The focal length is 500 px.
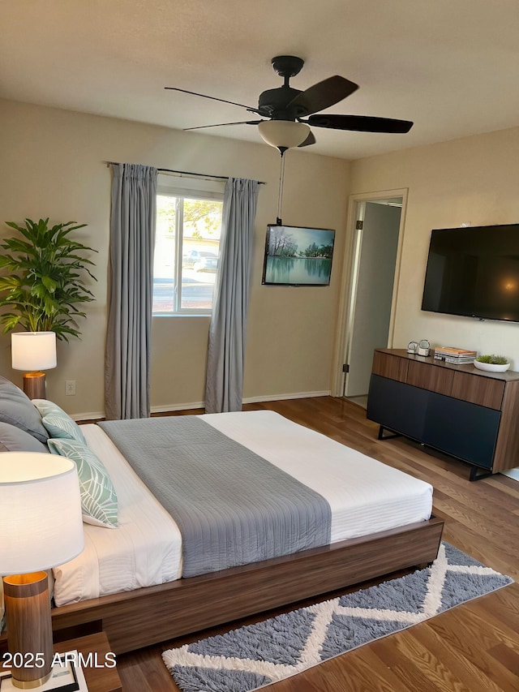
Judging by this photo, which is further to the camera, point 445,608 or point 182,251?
point 182,251

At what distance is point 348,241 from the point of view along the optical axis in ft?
18.6

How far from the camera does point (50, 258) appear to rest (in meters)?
3.96

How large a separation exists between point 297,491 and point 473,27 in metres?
2.30

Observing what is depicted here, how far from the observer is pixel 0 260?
12.4 feet

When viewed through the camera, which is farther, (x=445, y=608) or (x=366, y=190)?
(x=366, y=190)

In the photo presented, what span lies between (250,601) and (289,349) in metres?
3.69

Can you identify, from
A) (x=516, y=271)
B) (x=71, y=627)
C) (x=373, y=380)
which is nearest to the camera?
(x=71, y=627)

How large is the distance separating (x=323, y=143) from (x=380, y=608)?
4009 mm

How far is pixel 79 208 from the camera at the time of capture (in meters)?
4.30

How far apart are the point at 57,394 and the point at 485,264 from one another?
3.80 m

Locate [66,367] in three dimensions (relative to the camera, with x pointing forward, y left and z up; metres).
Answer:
(4.45, 1.71, -0.19)

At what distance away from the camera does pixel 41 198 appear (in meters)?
4.16

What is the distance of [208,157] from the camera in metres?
4.75

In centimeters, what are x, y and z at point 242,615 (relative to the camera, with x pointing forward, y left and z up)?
(206, 7, -110)

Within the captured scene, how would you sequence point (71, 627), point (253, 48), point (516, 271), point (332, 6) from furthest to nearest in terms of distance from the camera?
point (516, 271) → point (253, 48) → point (332, 6) → point (71, 627)

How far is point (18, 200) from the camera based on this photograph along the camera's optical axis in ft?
13.4

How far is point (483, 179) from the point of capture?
13.6ft

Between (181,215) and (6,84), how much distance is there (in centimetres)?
172

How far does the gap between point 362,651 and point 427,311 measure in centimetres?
330

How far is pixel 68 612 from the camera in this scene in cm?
168

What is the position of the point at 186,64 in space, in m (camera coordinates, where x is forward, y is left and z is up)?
(2.99, 0.44, 1.68)

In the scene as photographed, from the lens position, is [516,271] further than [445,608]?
Yes
